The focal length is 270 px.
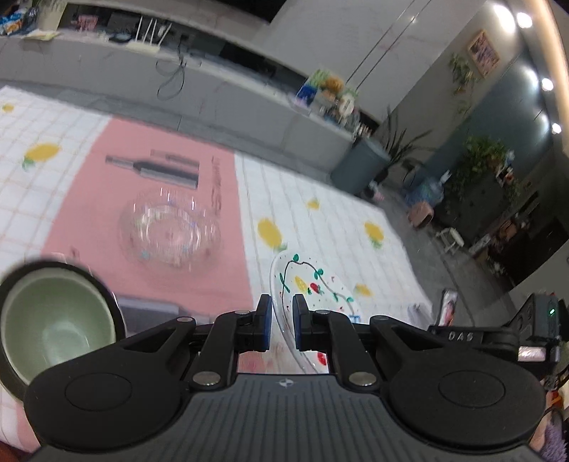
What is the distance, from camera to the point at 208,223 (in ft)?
1.243

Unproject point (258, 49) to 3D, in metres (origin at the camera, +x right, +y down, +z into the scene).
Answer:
(-0.162, -1.121, 1.285)

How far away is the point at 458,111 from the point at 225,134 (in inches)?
77.97

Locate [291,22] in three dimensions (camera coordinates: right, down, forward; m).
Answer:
(0.036, -1.257, 1.178)

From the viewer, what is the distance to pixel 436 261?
2.011m

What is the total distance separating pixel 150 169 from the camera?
37.9 centimetres

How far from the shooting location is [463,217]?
2.496m

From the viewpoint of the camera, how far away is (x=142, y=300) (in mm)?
253

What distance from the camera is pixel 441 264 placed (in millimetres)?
2042

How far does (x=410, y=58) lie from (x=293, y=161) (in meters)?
1.176

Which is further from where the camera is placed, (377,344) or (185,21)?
(185,21)

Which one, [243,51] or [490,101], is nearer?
[243,51]

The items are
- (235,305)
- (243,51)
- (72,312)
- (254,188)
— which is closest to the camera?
(72,312)

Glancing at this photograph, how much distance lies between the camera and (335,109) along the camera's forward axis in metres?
1.592

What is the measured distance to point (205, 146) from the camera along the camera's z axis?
1.661ft

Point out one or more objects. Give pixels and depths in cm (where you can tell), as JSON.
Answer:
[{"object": "green bowl", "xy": [52, 320]}, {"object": "grey bin", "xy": [359, 167], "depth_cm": 160.2}, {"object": "clear glass bowl", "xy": [171, 227]}, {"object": "grey TV bench", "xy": [214, 91], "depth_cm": 122.9}, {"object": "white plate", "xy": [320, 284]}]

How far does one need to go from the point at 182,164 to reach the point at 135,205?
0.454ft

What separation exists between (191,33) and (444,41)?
1749 millimetres
